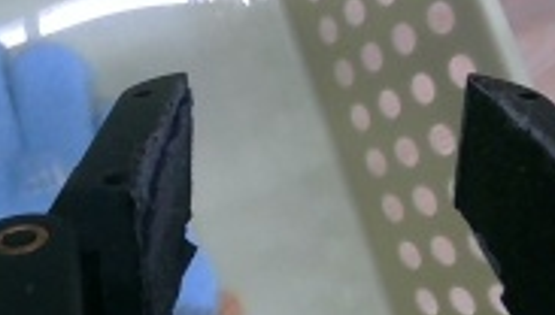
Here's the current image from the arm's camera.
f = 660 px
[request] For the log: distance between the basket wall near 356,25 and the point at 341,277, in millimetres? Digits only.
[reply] 82
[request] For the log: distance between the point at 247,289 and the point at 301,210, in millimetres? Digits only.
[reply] 31
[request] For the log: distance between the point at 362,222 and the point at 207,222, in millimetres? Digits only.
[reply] 53
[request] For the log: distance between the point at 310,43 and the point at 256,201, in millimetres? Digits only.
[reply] 56
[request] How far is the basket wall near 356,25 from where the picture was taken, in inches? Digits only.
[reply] 7.8
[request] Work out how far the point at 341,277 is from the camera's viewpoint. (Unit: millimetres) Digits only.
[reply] 221
